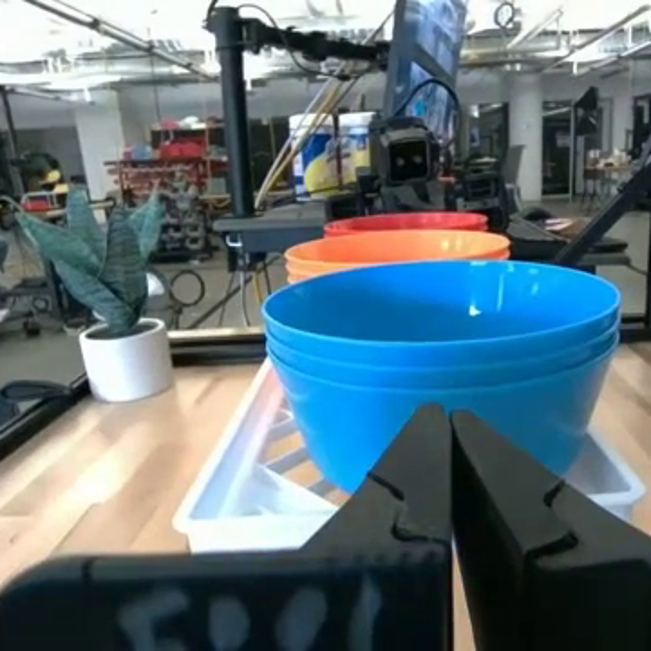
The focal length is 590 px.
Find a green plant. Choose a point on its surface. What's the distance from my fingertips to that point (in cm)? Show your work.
Where the fingertips would meet: pixel (455, 433), depth ~ 11.0 cm
Green plant: pixel (96, 252), depth ~ 64.7 cm
Forward = object depth - fingertip depth = 64.7 - 11.0 = 53.7 cm
Right of the fingertips ~ -34.8 cm
Down from the fingertips ~ -10.7 cm
Total distance = sqrt(forward**2 + right**2 + down**2) = sqrt(53.7**2 + (-34.8)**2 + (-10.7)**2) = 64.9 cm
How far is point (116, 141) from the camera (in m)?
5.192
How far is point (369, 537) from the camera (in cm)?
6.1
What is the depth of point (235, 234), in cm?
119.8
